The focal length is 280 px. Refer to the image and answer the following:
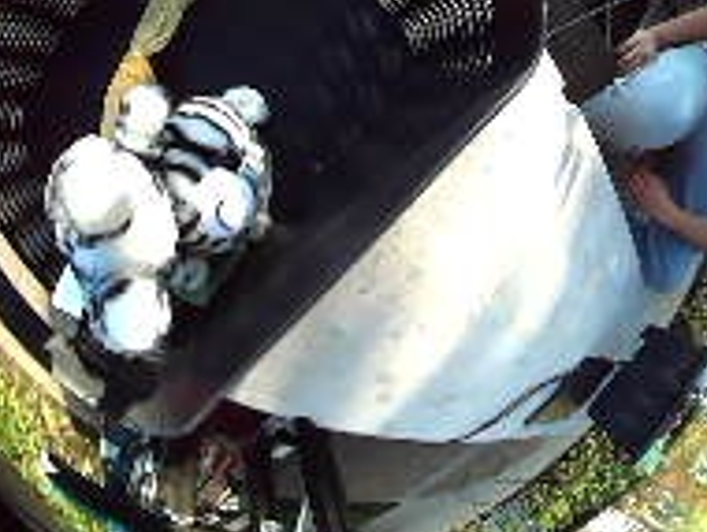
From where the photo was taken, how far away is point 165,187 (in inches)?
5.28

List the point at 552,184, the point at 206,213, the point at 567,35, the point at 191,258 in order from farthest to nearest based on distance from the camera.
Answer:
the point at 567,35 > the point at 552,184 > the point at 191,258 > the point at 206,213

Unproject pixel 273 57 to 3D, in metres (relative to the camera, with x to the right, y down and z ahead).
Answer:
(-0.070, -0.154, 0.175)

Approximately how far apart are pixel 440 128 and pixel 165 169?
145 mm

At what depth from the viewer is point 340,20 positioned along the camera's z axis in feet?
0.55

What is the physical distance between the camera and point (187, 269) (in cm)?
17.5

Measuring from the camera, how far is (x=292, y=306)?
131 mm

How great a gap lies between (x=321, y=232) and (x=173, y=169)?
8.7cm

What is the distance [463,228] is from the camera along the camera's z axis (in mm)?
298

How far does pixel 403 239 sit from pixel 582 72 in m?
1.19

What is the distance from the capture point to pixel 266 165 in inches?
6.96

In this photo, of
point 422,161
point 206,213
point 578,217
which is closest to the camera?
point 422,161

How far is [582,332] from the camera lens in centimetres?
51.3

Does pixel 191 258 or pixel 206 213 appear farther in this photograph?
pixel 191 258

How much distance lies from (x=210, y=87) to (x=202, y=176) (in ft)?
0.34

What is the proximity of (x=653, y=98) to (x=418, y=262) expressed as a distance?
49.6cm

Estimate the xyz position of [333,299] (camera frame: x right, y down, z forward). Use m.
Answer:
(-0.021, 0.035, 0.301)

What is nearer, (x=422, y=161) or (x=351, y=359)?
(x=422, y=161)

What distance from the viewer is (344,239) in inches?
5.01

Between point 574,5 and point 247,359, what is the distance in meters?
1.43

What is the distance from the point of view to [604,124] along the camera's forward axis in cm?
36.5

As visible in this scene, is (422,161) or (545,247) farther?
(545,247)

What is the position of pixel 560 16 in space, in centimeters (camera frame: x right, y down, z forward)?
(77.2, -88.2, 57.0)
